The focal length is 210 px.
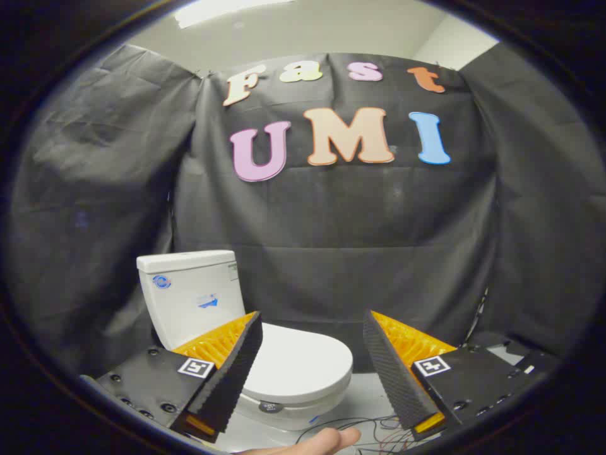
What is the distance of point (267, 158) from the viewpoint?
846 millimetres

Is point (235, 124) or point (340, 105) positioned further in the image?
point (235, 124)

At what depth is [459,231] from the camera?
741 mm

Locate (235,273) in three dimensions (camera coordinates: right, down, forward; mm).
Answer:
(-246, 188, 700)

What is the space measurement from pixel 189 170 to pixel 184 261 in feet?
2.16

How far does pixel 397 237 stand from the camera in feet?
2.57

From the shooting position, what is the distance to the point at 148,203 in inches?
29.15

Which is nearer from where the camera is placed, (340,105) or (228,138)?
(340,105)

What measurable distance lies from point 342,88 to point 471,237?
3.284ft

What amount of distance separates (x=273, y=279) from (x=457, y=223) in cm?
87.6

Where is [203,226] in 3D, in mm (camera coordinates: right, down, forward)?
(-470, -9, 899)

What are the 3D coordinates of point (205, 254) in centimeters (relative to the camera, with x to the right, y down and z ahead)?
(-31.5, 9.7, 60.9)

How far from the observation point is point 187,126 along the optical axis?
2.917ft

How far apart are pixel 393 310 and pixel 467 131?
1051mm

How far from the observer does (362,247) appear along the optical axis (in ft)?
2.65

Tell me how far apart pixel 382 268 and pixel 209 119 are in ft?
4.10

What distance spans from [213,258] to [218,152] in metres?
0.62

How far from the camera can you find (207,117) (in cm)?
92.4

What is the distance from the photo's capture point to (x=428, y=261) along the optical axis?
75.9cm

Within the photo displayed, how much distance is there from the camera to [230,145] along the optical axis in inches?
35.49
